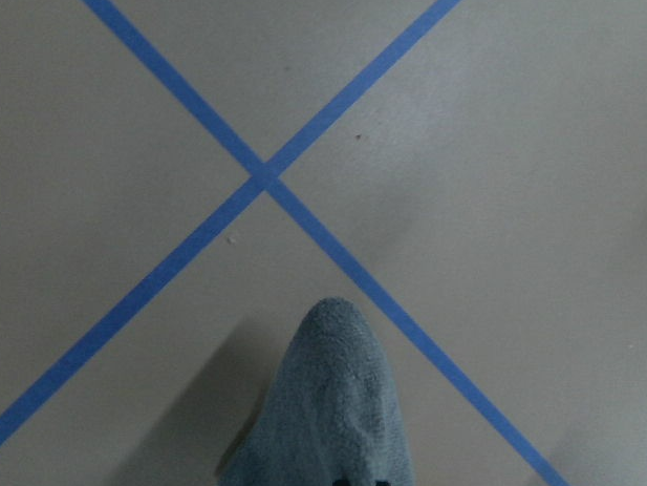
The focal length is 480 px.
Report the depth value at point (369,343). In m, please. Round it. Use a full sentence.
Point (369,343) sits 0.21 m from the camera.

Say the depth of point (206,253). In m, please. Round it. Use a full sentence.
Point (206,253) sits 0.25 m from the camera.

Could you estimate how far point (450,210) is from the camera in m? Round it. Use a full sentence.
In camera coordinates, point (450,210) has a depth of 0.30 m.

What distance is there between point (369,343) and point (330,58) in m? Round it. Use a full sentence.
The direct distance between point (369,343) and point (330,58) works out to 0.17 m.

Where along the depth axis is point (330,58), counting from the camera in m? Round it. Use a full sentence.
Point (330,58) is at a depth of 0.28 m.

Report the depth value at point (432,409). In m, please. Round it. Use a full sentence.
Along the camera's viewing axis, point (432,409) is 0.30 m out.

